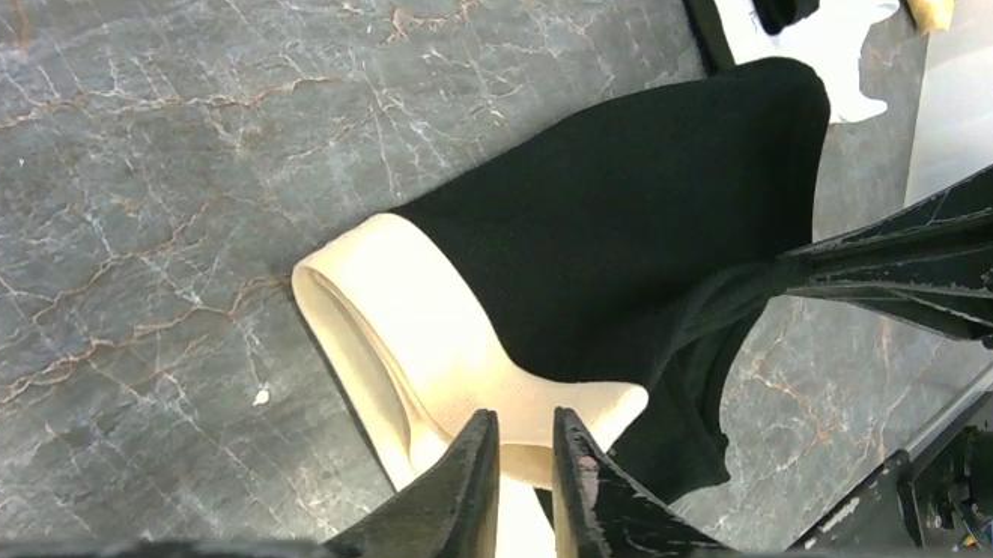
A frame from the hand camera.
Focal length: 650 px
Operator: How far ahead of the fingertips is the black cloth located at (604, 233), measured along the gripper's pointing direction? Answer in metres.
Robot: Around 0.116 m forward.
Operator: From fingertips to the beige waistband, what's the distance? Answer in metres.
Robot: Roughly 0.062 m.
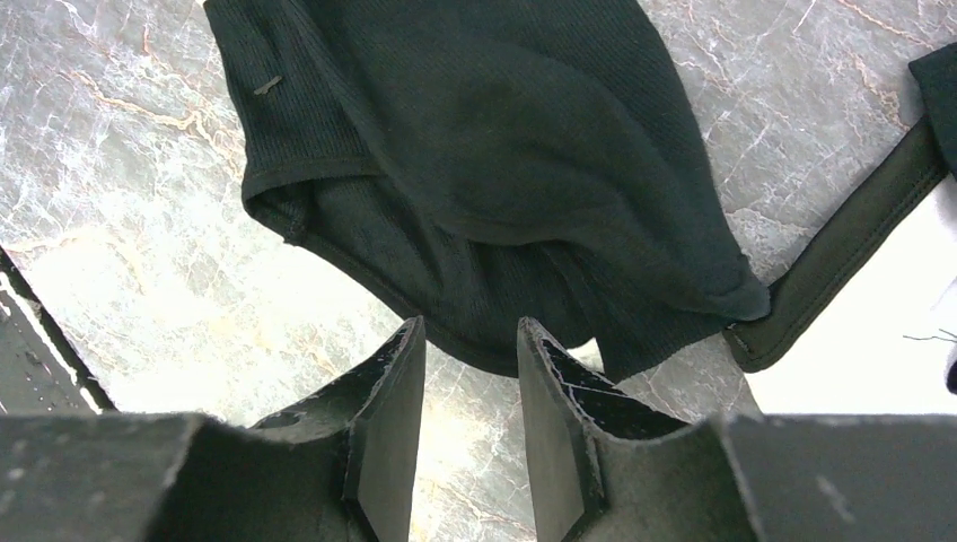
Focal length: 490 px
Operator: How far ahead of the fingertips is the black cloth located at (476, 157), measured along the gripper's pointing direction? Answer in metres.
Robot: Around 0.059 m forward.
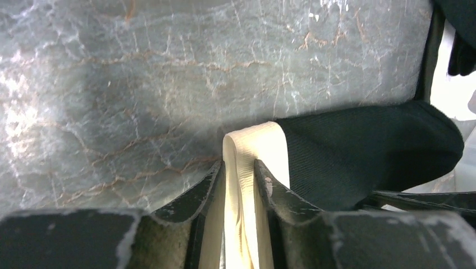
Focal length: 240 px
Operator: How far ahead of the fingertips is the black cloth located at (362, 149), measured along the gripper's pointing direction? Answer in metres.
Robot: Around 0.038 m forward.
